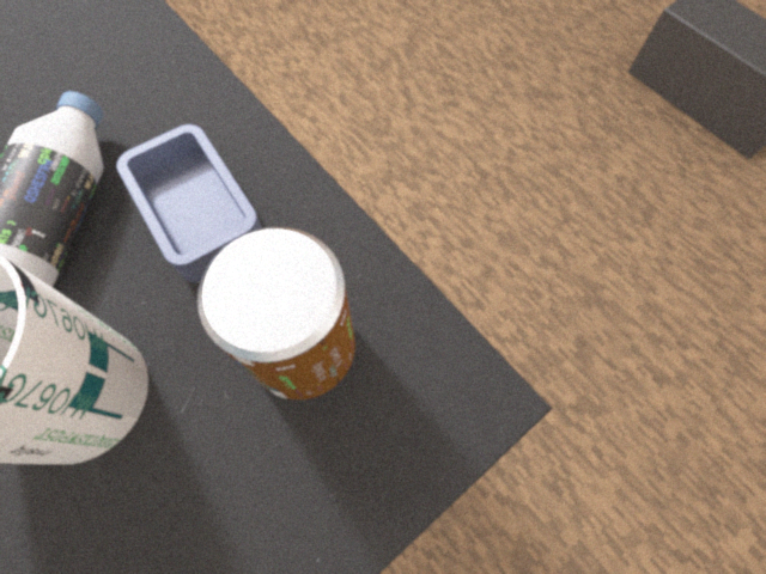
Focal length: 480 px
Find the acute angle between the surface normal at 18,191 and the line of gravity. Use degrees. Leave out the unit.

20

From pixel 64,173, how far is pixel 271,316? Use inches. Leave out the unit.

8.9

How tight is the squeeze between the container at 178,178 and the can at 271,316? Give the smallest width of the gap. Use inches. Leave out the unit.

1.9

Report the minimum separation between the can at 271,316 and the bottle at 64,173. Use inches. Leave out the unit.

5.6

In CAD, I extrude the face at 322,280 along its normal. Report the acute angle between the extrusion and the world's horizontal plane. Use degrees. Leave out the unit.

90

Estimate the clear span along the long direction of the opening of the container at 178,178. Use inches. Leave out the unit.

3.9

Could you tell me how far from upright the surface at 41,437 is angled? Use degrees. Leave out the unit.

2

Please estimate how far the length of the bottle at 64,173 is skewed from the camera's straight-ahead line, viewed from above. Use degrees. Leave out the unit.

7

